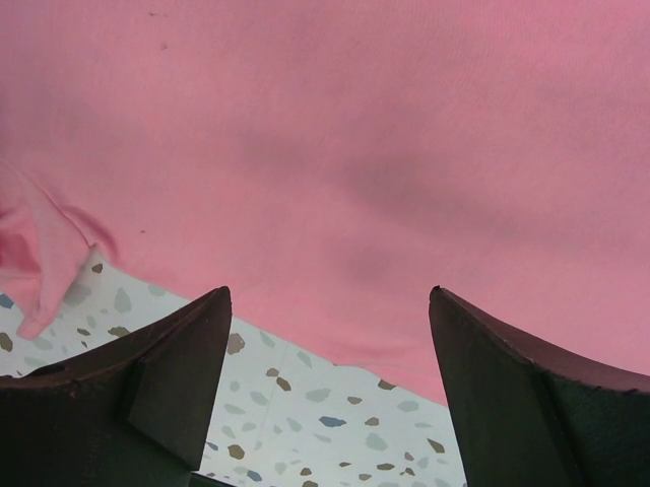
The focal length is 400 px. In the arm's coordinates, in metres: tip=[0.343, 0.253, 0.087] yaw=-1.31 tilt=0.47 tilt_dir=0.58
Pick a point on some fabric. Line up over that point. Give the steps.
Fabric: pixel (328, 159)
Going straight down, the gripper lands at: (353, 225)
Gap right in the image: about -0.013 m
Gap up in the image: about 0.036 m
Image right, in the arm's axes = (cos(yaw), sin(yaw)) = (cos(-1.31), sin(-1.31)) = (0.258, -0.966)
Image up, in the arm's axes = (-sin(yaw), cos(yaw)) = (0.966, 0.258)
Move = gap right * image right + gap up * image up = -0.013 * (0.258, -0.966) + 0.036 * (0.966, 0.258) = (0.031, 0.022) m
Target = tip + move = (0.343, 0.253) + (0.031, 0.022) = (0.374, 0.275) m
Length of the move = sqrt(0.031^2 + 0.022^2) = 0.038 m
Lined up before the move (within 0.02 m)? 0.038 >= 0.02, so no
